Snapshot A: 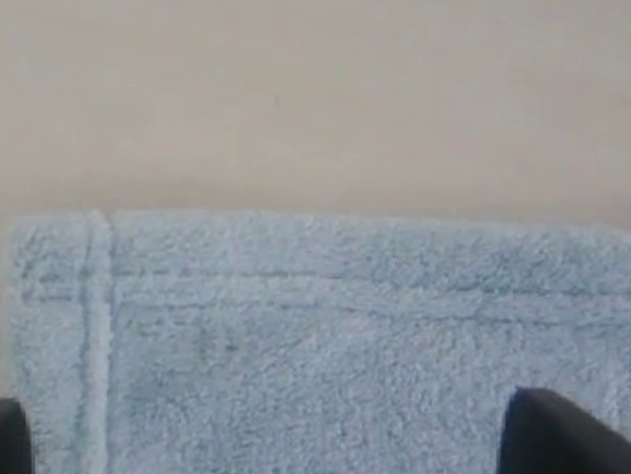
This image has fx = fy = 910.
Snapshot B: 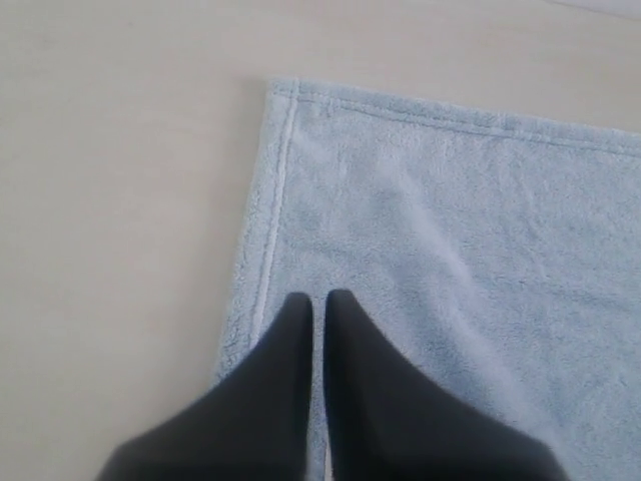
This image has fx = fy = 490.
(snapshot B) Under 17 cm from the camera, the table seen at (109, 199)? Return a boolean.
False
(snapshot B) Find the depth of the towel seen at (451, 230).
Around 33.0 cm
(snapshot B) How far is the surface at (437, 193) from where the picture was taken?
Around 34.4 cm
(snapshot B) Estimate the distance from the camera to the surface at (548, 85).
Around 41.6 cm
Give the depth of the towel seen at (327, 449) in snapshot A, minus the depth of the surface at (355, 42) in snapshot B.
-22.6 cm
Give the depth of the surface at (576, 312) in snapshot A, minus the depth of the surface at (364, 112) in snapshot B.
-16.2 cm
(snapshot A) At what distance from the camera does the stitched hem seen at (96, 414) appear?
Around 19.3 cm
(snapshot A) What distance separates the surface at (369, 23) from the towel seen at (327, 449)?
Around 10.8 cm
